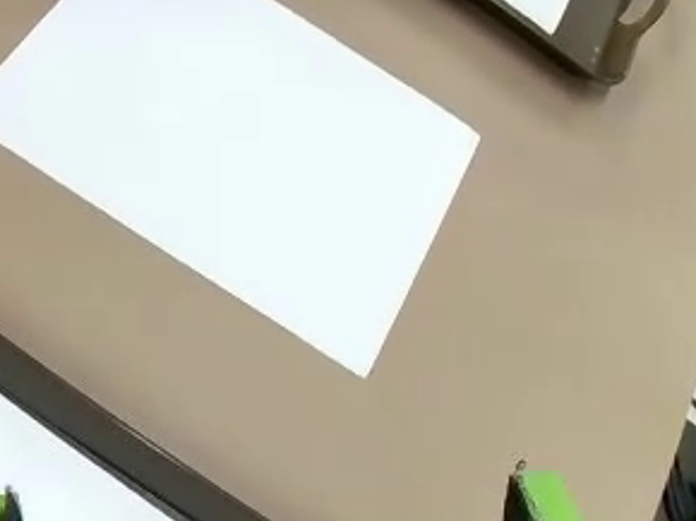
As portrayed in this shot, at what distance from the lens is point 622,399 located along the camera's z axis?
0.598 meters

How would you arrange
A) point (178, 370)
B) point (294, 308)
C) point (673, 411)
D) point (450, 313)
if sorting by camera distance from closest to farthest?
point (178, 370) < point (294, 308) < point (450, 313) < point (673, 411)

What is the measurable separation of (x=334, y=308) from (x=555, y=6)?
35.4 cm

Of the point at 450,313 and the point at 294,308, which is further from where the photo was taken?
the point at 450,313

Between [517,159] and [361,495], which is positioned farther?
[517,159]

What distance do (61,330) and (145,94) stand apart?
0.540 ft

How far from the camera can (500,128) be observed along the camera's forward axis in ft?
2.096

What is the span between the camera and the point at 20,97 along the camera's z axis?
19.71 inches

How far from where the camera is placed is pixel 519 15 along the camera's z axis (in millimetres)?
652

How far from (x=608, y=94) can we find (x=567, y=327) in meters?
0.221

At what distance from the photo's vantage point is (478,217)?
60.2cm

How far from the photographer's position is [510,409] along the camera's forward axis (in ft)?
1.830

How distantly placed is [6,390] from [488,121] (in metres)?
0.392

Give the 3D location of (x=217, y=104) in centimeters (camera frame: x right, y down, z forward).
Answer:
(-8.4, -10.1, 55.2)

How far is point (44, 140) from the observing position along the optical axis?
0.498 meters

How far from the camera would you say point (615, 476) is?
1.882 feet

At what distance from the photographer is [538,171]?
25.14 inches

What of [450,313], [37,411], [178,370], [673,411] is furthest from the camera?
[673,411]

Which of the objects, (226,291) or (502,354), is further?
(502,354)

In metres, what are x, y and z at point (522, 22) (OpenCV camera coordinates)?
(0.139, -0.182, 0.652)

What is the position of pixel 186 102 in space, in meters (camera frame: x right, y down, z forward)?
(-0.103, -0.102, 0.544)

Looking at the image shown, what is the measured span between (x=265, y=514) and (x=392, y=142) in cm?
26.6

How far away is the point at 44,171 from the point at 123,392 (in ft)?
0.462
